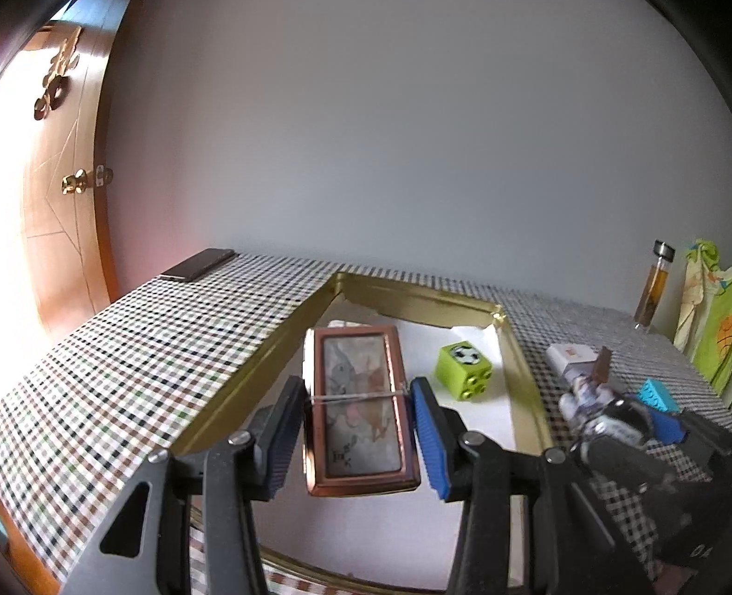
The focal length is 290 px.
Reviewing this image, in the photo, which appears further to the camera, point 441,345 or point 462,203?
point 462,203

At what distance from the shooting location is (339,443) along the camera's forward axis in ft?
0.307

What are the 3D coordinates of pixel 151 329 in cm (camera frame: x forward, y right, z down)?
(25.7, -24.6, 3.3)

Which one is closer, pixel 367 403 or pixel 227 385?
pixel 367 403

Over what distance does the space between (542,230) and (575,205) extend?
100mm

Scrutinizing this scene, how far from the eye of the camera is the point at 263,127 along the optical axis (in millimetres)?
458

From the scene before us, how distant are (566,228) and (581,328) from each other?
0.686ft

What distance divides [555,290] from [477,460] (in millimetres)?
586

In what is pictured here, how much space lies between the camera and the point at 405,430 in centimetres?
9.9

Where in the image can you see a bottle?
(652, 287)

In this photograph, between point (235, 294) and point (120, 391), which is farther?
point (235, 294)

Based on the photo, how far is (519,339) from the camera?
1.100 feet

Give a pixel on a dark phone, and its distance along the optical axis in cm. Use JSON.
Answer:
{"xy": [197, 264], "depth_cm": 43.3}

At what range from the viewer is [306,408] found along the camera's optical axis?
0.102m

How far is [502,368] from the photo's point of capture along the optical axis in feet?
0.811

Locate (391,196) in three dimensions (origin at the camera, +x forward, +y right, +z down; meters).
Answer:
(0.492, 0.048, -0.183)

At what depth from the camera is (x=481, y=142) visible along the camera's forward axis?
16.92 inches

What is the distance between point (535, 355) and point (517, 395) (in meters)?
0.142

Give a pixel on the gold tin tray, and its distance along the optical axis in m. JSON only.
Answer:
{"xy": [272, 352], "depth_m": 0.196}

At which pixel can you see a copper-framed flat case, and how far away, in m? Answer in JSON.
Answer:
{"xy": [360, 408], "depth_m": 0.102}

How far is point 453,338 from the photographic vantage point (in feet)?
0.997
